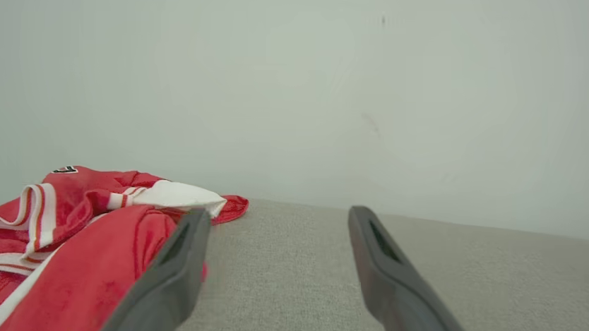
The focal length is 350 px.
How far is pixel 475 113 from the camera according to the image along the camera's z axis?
1.987 feet

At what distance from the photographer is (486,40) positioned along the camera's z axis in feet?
1.84

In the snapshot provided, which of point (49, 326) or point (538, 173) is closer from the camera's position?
point (49, 326)

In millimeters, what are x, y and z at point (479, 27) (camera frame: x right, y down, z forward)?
(284, -212, 553)

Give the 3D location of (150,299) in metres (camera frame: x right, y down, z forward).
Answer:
(-0.030, 0.028, 0.071)

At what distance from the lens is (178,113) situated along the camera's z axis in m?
0.60

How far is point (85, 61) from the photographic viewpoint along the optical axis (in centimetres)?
56.1

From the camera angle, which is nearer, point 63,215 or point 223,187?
point 63,215

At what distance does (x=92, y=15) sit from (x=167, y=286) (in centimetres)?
60.7

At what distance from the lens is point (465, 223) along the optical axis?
689 millimetres

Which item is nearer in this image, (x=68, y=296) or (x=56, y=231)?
(x=68, y=296)

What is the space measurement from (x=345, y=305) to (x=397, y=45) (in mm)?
429

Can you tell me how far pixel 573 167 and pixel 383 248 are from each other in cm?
72.9

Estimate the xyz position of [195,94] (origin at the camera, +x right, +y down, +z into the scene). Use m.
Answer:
(-0.168, -0.121, 0.585)

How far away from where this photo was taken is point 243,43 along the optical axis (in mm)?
556

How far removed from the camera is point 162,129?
1.996ft

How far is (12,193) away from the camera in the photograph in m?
0.65

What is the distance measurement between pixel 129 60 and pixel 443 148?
1.829 ft

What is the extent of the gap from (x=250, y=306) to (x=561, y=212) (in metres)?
0.68

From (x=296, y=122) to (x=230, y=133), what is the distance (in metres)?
0.12

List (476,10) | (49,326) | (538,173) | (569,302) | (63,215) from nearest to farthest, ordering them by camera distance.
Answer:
(49,326) → (63,215) → (569,302) → (476,10) → (538,173)

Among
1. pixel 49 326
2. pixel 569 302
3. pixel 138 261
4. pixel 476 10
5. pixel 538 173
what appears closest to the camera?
pixel 49 326

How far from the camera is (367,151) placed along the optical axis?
630 mm
